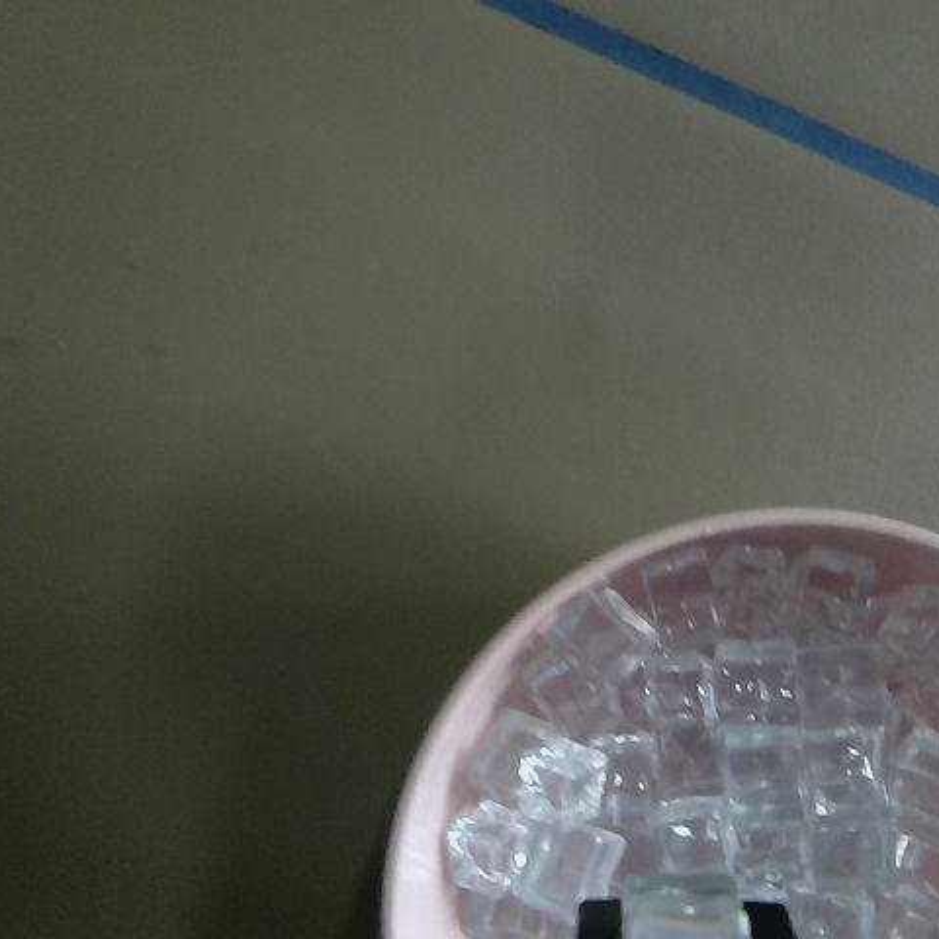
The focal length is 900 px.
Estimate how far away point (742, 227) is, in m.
0.318
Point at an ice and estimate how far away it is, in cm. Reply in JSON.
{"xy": [488, 840], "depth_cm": 26.2}
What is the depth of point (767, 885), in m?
0.265
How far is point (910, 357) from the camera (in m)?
0.322
